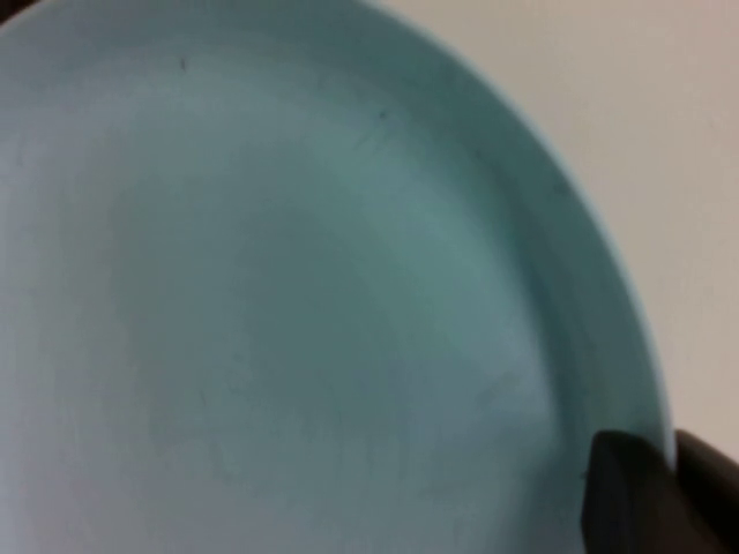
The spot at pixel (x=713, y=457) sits 0.10 m from the camera.
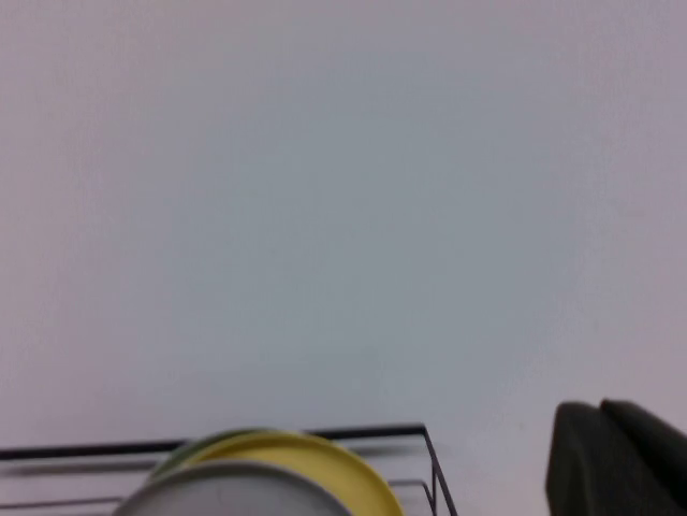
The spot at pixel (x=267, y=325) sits 0.52 m from the camera.
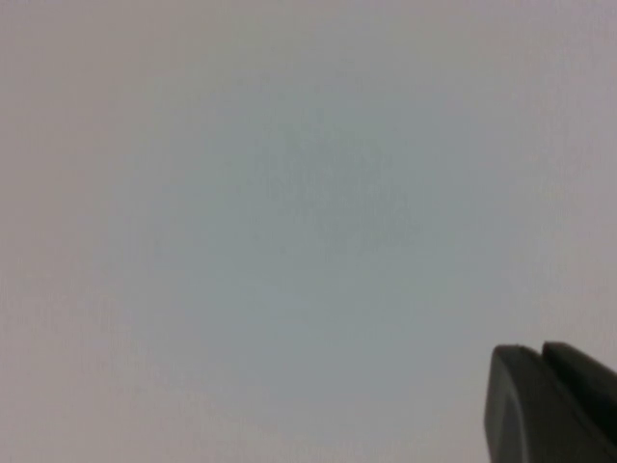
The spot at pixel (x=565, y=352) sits 0.11 m from the camera.
